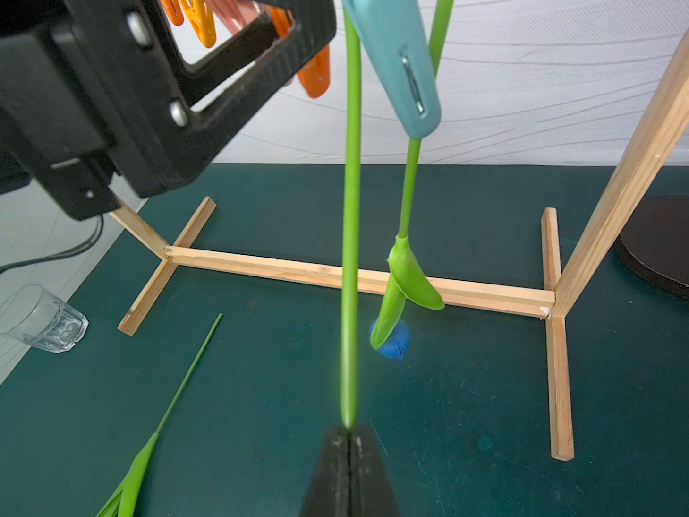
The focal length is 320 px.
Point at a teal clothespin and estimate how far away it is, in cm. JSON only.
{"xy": [384, 27], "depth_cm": 8.2}
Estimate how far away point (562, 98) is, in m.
0.424
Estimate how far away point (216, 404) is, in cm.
41.5
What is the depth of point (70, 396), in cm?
48.6
